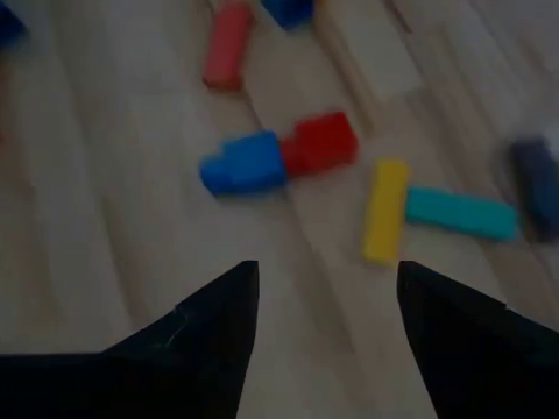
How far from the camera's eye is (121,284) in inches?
10.90

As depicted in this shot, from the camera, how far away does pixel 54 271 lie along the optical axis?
284 millimetres

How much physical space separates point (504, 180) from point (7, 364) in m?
0.31

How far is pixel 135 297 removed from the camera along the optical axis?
274mm

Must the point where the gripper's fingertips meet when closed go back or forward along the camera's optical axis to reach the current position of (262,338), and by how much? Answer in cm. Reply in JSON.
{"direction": "forward", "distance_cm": 15.0}

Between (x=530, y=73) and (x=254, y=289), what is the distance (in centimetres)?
31.4

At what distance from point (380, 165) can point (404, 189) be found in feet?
0.08

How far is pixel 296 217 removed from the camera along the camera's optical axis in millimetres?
279

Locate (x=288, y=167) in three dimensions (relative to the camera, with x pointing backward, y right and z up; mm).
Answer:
(-264, 6, 30)

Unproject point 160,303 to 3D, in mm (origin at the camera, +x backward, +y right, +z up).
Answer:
(-271, -84, -67)

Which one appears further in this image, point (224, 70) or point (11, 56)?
point (11, 56)

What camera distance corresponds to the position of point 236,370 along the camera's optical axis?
83 mm

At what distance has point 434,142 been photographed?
284mm

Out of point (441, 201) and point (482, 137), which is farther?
point (482, 137)

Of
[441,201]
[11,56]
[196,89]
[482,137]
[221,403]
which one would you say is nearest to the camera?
[221,403]

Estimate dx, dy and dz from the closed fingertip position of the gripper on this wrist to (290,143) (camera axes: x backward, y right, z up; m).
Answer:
(-0.154, -0.008, 0.064)

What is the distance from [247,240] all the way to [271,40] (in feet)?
0.57

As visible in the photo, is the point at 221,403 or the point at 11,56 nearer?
the point at 221,403

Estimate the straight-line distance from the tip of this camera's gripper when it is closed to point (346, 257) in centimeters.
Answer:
16.3

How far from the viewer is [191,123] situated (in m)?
0.31

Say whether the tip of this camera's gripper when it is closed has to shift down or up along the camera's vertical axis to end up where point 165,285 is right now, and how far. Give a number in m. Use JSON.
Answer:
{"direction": "down", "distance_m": 0.036}

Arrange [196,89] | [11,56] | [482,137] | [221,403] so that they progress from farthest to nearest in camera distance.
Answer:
[11,56] > [196,89] > [482,137] > [221,403]

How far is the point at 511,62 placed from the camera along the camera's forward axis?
296 mm

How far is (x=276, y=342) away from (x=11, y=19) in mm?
348

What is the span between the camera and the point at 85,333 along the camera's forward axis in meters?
0.27

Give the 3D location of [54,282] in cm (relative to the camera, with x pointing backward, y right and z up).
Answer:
(-28.2, -16.5, -5.3)

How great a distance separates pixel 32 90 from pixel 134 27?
102 mm
